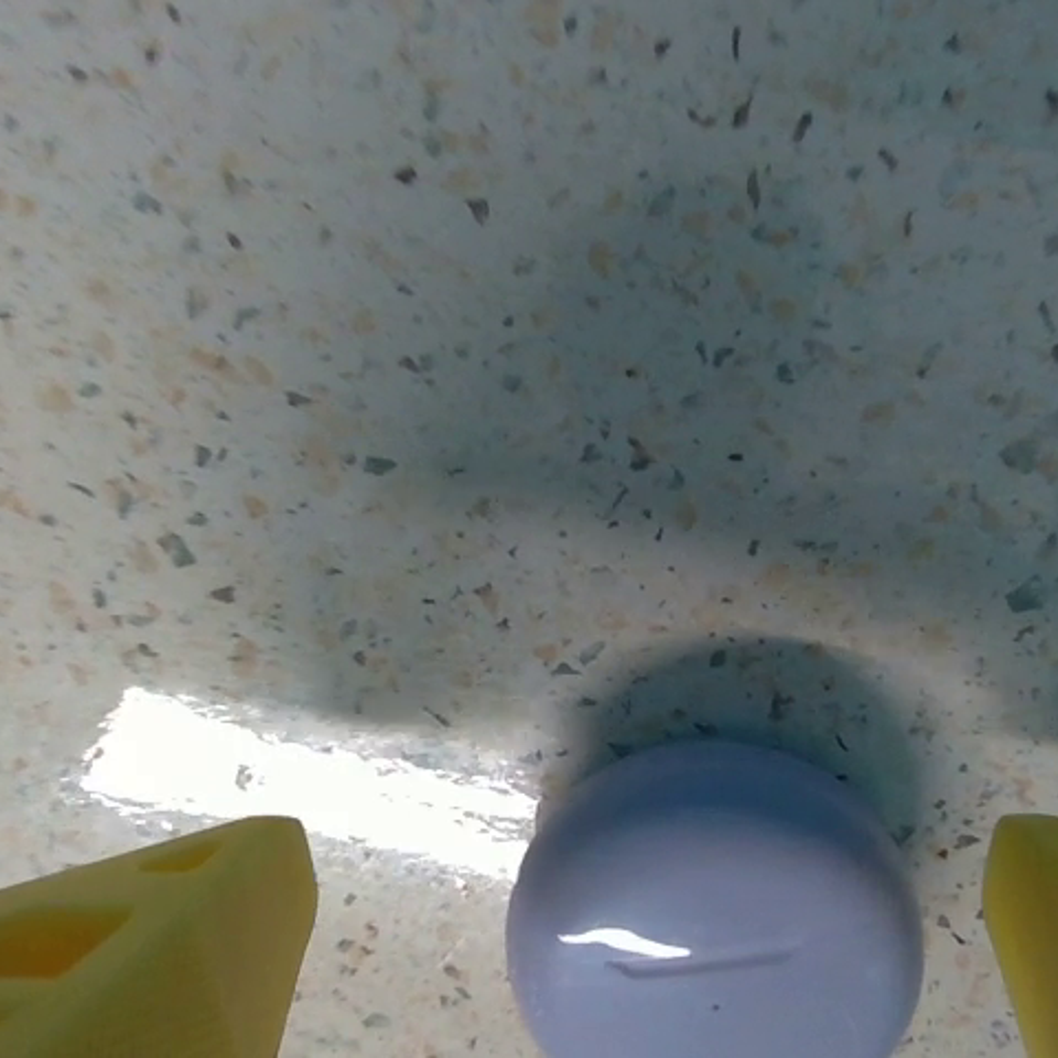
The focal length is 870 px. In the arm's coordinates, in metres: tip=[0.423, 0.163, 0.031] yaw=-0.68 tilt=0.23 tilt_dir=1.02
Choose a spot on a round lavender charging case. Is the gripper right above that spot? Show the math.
Round lavender charging case: at (710, 902)
Where the gripper would land: (646, 858)
Offset right in the image ≈ 0.007 m
Offset up in the image ≈ -0.004 m
Image right, in the arm's axes = (cos(yaw), sin(yaw)) = (cos(-0.68), sin(-0.68)) = (0.778, -0.629)
Image up, in the arm's axes = (-sin(yaw), cos(yaw)) = (0.629, 0.778)
Move = offset right · image right + offset up · image up = 0.007 · (0.778, -0.629) + (-0.004) · (0.629, 0.778) = (0.003, -0.008) m
Goal = tip + move = (0.423, 0.163) + (0.003, -0.008) = (0.426, 0.155) m
Length of the move = √(0.003² + (-0.008)²) = 0.009 m
Lined up (within 0.02 m)? 0.009 < 0.02, so yes
